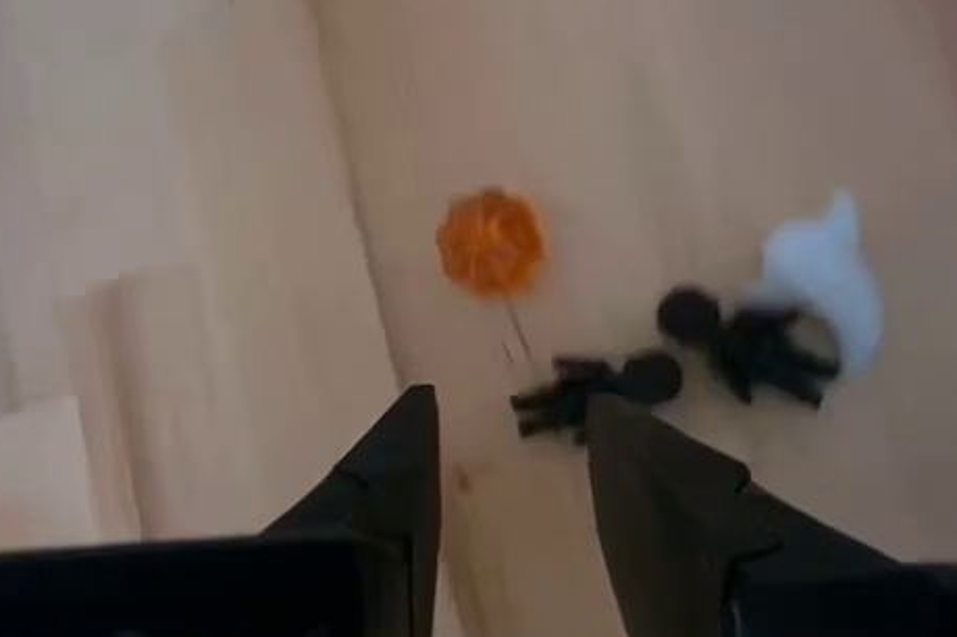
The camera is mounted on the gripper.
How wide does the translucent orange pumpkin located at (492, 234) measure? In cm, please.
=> 2.3
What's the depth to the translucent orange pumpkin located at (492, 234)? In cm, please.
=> 14.8
